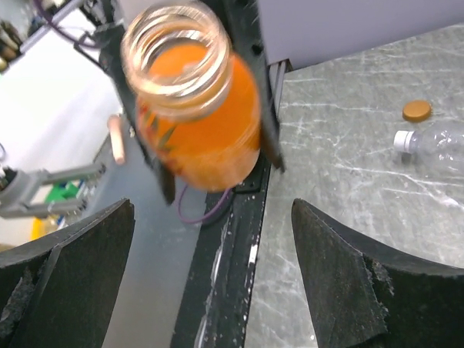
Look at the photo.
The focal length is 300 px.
If the white cap at (403, 136) were put where the orange bottle at (195, 88) is and the orange bottle at (195, 88) where the white cap at (403, 136) is, would the orange bottle at (195, 88) be moving toward the camera?
[1] yes
[2] no
2
If the camera image were flipped horizontally, on which side of the orange bottle at (195, 88) would the white cap at (403, 136) appear, right or left?
[1] left
[2] right
1
Taking max over x of the image's centre point and the white cap at (403, 136), which would be picked, the object or the centre?
[1] the object
[2] the centre
1
